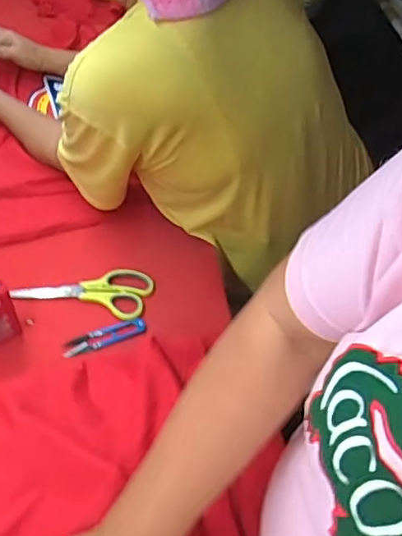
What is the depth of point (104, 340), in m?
0.689
